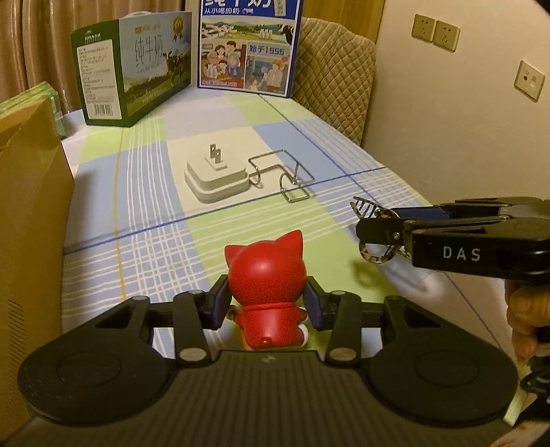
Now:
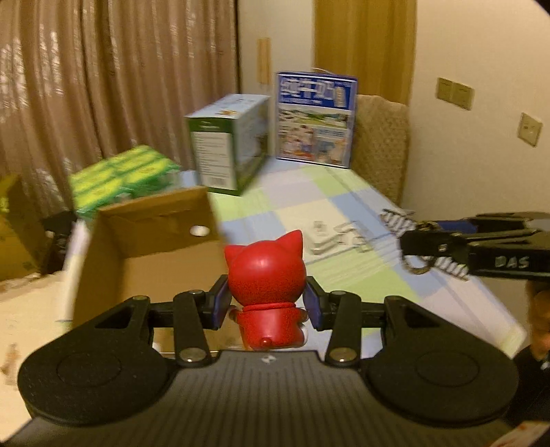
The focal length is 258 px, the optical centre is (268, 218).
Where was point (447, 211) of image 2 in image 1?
[421, 170]
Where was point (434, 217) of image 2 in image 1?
[404, 176]
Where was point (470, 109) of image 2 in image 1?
[455, 50]
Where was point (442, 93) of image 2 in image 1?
[420, 32]
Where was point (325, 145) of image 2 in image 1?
[259, 67]
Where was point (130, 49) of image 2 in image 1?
out of view
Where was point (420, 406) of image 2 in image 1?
on the gripper
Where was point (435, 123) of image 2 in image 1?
[409, 65]
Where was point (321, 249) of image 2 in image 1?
[216, 194]
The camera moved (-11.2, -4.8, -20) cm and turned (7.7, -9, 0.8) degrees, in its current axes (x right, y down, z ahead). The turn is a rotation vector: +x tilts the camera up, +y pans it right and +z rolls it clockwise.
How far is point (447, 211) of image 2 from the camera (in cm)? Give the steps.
Same point in image 1: (421, 170)
Lens distortion: too large to triangulate
Estimated depth ≈ 89.2 cm
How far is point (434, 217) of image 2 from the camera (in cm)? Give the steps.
Same point in image 1: (404, 176)
Lens distortion: too large to triangulate
Estimated depth ≈ 96.7 cm
